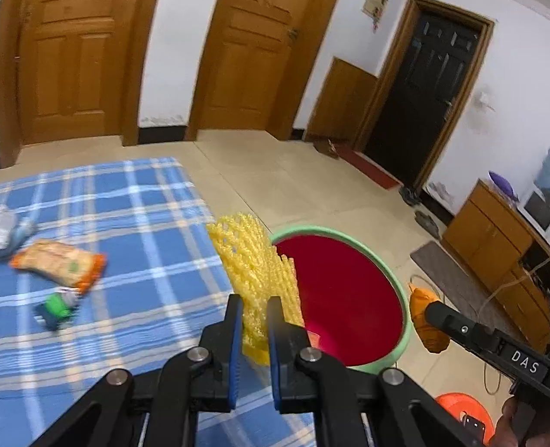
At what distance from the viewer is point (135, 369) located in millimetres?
165

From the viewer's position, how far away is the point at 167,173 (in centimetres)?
39.4

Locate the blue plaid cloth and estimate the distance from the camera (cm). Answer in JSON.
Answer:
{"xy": [123, 338], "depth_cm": 18.1}

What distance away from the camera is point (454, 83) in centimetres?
187.7

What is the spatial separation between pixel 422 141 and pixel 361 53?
1.04m

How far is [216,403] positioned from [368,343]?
402 mm

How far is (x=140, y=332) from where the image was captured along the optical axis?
192 millimetres

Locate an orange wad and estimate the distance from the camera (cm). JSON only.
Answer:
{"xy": [428, 321], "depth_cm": 16.5}

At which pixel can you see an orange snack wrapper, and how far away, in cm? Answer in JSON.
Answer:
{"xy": [60, 267], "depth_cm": 18.5}

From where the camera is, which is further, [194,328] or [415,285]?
[415,285]

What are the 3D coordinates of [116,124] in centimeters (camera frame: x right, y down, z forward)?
(-109.6, -70.8, 153.4)

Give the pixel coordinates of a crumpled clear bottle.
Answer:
[8,230]

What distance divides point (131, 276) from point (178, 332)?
0.08m

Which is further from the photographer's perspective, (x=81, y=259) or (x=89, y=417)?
(x=81, y=259)

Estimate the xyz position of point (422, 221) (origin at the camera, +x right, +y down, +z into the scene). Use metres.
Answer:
(1.177, -0.030, 1.899)

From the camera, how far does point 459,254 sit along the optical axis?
63.65 inches

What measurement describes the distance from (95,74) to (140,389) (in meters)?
1.91

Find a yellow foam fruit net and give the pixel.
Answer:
(257, 269)

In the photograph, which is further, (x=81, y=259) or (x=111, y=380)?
(x=81, y=259)

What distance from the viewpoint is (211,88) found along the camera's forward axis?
181.1 cm

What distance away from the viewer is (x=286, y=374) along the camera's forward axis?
71 mm

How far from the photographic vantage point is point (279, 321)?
0.10m
